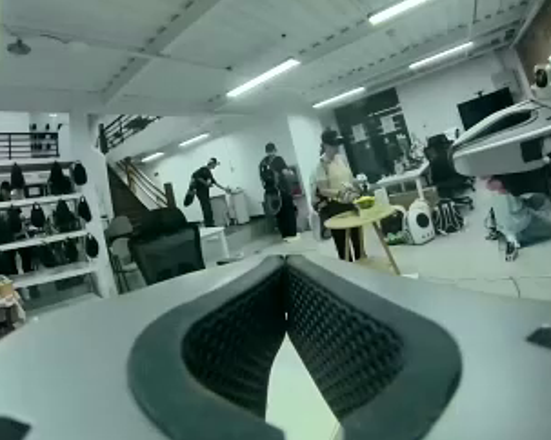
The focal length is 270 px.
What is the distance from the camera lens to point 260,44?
2947 millimetres

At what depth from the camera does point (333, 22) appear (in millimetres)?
2721

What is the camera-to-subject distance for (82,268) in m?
2.869

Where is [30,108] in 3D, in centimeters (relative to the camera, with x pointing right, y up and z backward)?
(-318.4, 116.8, -263.0)

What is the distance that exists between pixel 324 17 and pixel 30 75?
3.640 metres

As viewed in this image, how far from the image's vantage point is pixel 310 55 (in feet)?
11.235

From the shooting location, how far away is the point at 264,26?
252.2cm

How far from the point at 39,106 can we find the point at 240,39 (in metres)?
2.817

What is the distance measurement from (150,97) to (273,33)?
7.757ft

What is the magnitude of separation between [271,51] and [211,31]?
109.7 centimetres

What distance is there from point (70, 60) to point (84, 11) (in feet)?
3.088

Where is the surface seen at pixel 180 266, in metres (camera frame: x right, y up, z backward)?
(-0.647, -0.341, -1.935)

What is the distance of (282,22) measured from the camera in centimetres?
252.3

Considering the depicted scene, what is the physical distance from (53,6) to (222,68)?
7.796 feet

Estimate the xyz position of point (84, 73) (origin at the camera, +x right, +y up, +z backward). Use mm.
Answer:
(-2388, 1617, -2621)

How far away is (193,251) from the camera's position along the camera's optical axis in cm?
201.5

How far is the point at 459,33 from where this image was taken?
3543 millimetres

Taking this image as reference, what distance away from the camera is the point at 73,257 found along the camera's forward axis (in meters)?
2.771
